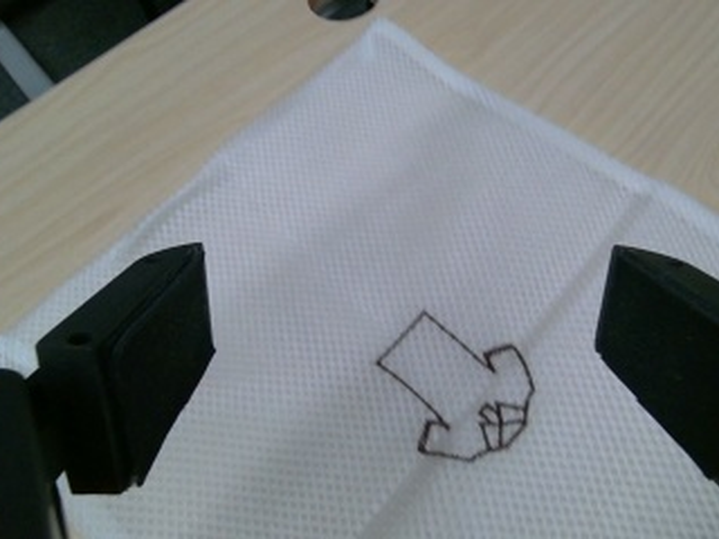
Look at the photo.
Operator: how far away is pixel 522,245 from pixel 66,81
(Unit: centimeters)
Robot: ~31 centimeters.
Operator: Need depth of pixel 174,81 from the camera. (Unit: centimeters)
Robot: ~31 centimeters.
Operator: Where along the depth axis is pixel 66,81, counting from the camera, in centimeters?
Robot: ~32 centimeters.
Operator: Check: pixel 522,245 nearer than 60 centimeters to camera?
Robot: Yes.
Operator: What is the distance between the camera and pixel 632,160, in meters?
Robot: ~0.26 meters.
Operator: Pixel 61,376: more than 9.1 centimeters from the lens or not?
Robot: No.
